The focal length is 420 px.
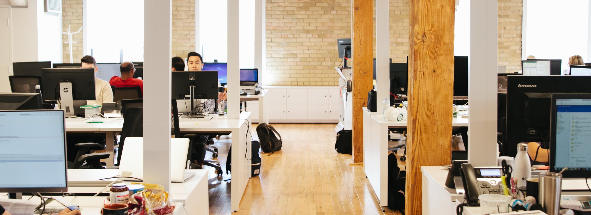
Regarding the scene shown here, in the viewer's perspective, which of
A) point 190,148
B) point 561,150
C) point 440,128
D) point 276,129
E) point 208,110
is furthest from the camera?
point 276,129

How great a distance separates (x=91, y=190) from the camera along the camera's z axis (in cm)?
185

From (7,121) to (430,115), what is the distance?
2059 mm

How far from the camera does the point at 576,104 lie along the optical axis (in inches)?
60.7

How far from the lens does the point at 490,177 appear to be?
1665 millimetres

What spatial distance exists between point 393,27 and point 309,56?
1900 mm

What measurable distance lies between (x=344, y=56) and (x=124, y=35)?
512cm

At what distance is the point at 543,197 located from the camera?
4.61 ft

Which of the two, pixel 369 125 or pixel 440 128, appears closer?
pixel 440 128

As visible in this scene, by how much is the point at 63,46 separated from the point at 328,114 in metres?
5.91

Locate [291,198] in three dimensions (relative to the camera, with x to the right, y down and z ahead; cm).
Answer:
(-4, 84, 385)

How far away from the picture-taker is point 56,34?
881cm

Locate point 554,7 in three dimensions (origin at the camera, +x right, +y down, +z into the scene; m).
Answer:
(5.20, -2.01, 8.38)

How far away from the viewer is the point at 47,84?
4.04 meters

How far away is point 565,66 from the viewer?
8.38 meters

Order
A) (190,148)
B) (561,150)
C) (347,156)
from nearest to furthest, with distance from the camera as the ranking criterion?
(561,150), (190,148), (347,156)

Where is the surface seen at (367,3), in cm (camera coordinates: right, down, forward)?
(86, -124, 497)

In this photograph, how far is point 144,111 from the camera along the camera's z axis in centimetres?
163

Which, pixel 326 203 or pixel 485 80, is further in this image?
pixel 326 203

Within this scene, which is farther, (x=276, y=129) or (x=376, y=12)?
(x=276, y=129)

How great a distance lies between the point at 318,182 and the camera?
4.41m

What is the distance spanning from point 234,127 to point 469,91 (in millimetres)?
2038

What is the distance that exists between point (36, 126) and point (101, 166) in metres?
1.71
